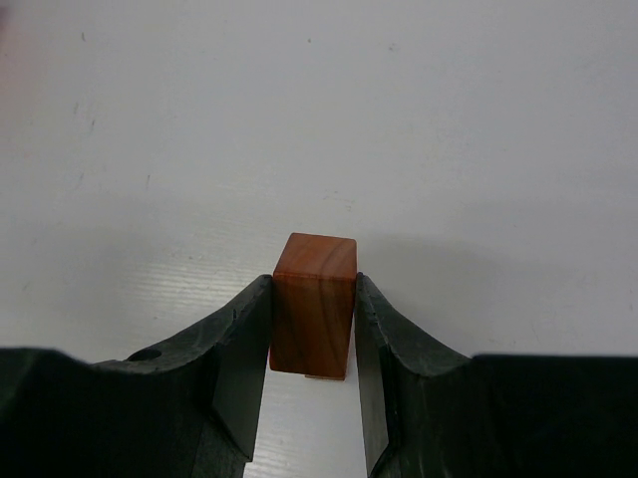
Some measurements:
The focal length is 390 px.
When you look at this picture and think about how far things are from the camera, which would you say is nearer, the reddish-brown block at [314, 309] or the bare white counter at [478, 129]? Of the reddish-brown block at [314, 309] and the bare white counter at [478, 129], nearest the camera position is the reddish-brown block.
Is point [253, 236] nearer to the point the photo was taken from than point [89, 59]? Yes
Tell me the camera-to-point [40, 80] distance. Point [40, 80] appears at a camera distance of 39.2 cm.
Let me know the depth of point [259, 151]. The distance between the lens and point [259, 151] is 35.6 cm.
